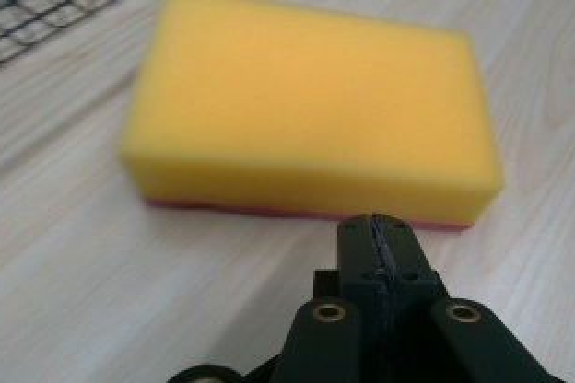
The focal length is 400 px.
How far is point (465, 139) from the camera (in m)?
0.129
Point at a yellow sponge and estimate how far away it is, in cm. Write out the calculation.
Pixel: (310, 113)
Edges: (135, 95), (490, 128)
Size in pixels = sqrt((490 - 135)^2 + (128 - 95)^2) = 357 px
Actual size ≈ 11.1 cm
Distance from the camera = focal length * actual size / size in pixels = 400 * 11.1 / 357 = 12.4 cm
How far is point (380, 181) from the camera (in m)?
0.121
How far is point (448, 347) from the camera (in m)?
0.063
